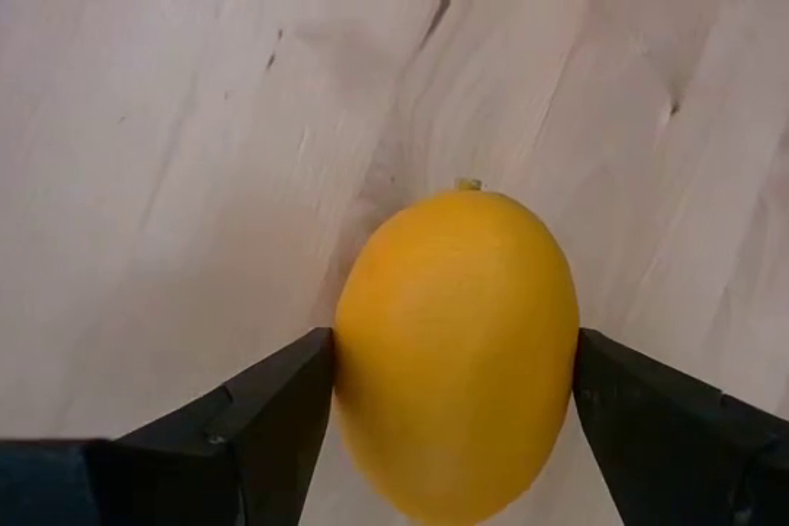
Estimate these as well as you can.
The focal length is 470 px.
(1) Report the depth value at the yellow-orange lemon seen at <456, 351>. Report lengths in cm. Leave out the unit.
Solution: 9.2
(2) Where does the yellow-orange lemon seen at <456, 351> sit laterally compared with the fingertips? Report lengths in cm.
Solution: 0.2 to the right
